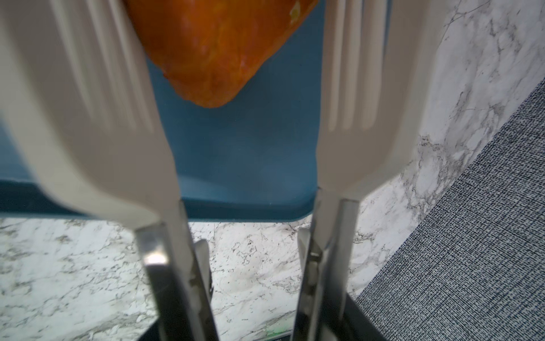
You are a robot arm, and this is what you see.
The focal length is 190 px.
- the surface at column 463, row 223 vs the surface at column 203, row 179 depth delta: 11 inches
- dist the surface at column 316, row 276 to the surface at column 237, row 228: 4 inches
- the surface at column 198, row 195 to the surface at column 237, row 197 dist: 1 inch
- the surface at column 237, row 228 depth (from camera): 7 inches
- distant one of the surface at column 316, row 276, the surface at column 238, row 160: the surface at column 238, row 160
- the surface at column 198, row 195 depth from viewpoint: 5 inches
- spatial distance the surface at column 463, row 223 to the surface at column 203, row 179: 22 inches
- camera depth of the surface at column 237, row 197: 6 inches
